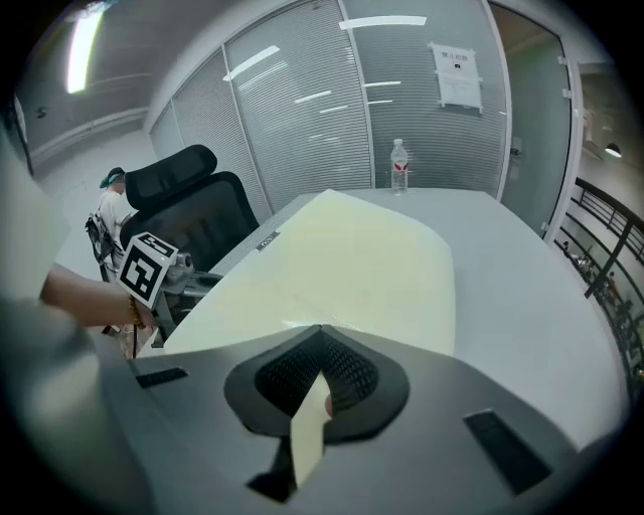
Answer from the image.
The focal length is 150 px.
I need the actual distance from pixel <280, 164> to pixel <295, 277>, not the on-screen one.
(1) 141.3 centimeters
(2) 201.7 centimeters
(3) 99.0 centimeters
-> 1
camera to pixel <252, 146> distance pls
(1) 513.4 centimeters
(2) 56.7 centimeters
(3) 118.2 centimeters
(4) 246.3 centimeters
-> 3
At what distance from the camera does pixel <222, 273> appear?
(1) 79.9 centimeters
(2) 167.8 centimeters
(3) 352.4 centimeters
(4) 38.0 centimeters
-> 4
